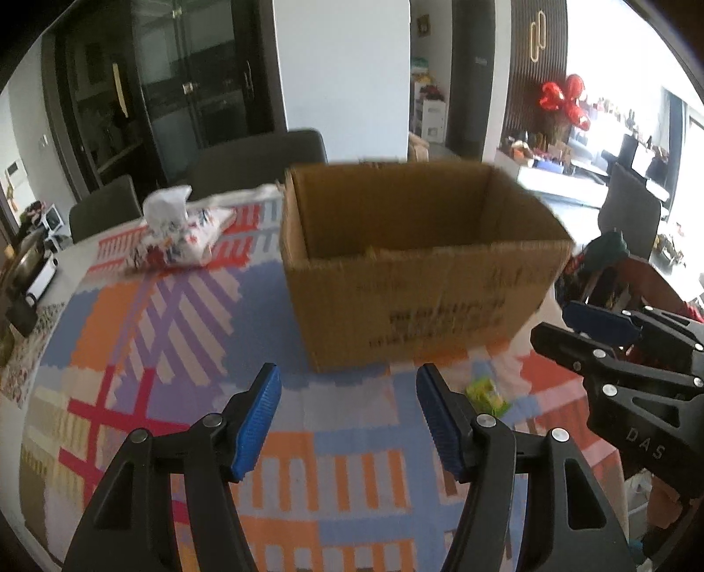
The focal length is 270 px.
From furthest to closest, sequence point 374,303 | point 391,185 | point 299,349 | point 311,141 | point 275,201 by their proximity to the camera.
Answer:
point 311,141 → point 275,201 → point 299,349 → point 391,185 → point 374,303

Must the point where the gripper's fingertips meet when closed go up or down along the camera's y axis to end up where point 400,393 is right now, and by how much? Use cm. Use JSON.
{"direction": "down", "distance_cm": 5.5}

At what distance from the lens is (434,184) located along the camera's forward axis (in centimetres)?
26.5

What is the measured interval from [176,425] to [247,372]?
0.10m

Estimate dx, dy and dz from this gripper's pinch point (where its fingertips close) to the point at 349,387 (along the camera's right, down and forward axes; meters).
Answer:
(0.001, 0.050, 0.121)

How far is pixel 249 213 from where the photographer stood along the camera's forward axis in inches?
18.43

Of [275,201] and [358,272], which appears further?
[275,201]

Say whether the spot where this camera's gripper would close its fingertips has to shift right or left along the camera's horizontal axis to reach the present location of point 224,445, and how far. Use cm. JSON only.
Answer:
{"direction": "left", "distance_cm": 3.5}

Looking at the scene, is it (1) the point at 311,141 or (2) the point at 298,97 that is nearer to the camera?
(1) the point at 311,141

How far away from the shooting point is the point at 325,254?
1.059 ft

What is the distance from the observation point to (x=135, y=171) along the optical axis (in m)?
1.64

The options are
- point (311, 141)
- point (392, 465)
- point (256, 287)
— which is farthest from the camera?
point (311, 141)

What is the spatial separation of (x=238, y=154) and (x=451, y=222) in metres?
0.54

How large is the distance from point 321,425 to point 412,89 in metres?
3.98

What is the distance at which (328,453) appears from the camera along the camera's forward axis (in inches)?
8.25

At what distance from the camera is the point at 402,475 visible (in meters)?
0.19

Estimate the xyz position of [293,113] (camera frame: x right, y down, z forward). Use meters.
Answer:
(-0.256, -0.859, 1.019)

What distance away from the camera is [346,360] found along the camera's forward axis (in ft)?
0.79

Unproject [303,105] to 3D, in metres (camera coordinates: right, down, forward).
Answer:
(-0.206, -0.886, 0.998)

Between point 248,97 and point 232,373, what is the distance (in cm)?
133.8

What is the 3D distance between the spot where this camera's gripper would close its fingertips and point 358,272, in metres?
0.06

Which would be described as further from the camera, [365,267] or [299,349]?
[299,349]

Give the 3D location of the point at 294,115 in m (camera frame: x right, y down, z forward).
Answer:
(-0.251, -0.853, 1.029)

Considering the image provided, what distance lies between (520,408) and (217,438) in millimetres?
272

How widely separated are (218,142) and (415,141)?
1.07 m

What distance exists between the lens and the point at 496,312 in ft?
0.70

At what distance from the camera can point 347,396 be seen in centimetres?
24.6
